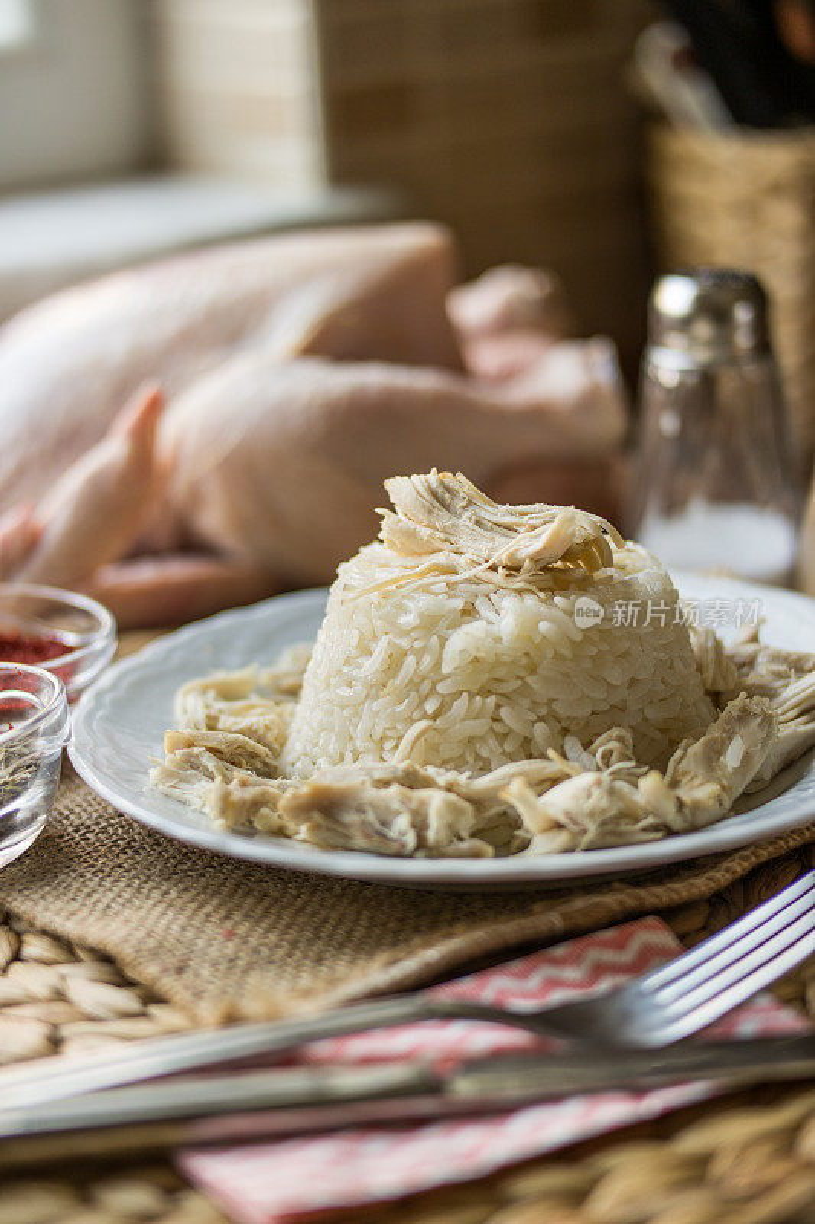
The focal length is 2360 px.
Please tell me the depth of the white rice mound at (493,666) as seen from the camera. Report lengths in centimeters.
The camera is 53.5 cm from the white rice mound at (493,666).
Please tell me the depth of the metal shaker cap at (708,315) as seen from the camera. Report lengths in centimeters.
The camera is 73.0 cm from the metal shaker cap at (708,315).
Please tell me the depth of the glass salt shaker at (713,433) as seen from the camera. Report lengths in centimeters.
The camera is 76.4 cm from the glass salt shaker at (713,433).
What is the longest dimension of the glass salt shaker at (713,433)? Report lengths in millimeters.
It's 98 mm long.
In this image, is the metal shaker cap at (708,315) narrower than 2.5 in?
yes
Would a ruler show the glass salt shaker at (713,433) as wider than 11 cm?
no
